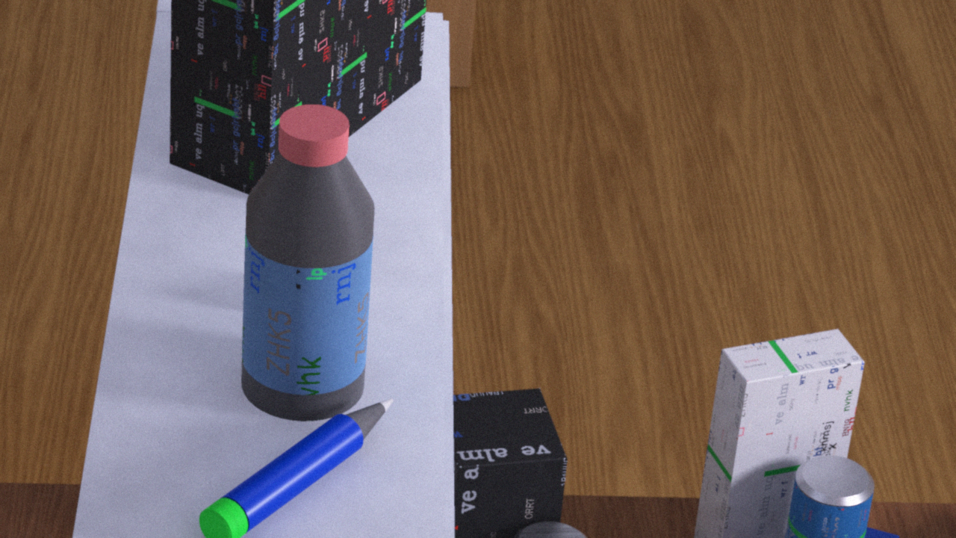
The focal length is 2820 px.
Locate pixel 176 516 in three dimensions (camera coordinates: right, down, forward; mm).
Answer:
(-129, 106, 1209)

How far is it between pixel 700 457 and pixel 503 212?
0.55 meters

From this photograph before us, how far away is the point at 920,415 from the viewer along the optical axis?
344.9 cm

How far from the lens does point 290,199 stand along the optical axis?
1214 mm

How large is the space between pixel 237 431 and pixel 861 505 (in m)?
0.72

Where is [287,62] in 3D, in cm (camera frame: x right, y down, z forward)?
(-9.3, -10.1, 138.2)

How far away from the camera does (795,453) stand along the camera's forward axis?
1.94 m

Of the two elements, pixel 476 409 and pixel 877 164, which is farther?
pixel 877 164

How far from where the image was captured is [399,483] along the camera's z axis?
123.8 centimetres

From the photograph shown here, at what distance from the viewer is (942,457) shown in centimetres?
338.2

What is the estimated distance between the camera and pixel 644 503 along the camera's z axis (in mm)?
2068

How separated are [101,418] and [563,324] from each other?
230.8 centimetres

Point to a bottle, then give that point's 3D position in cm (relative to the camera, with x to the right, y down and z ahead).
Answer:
(307, 273), at (-7.4, 0.2, 122.4)

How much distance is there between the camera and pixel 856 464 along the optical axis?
1.91m

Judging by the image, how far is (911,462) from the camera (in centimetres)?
337.0

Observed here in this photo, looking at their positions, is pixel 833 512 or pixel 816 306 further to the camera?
pixel 816 306

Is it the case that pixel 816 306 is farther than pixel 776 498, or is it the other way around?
pixel 816 306

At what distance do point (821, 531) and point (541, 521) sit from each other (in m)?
0.19
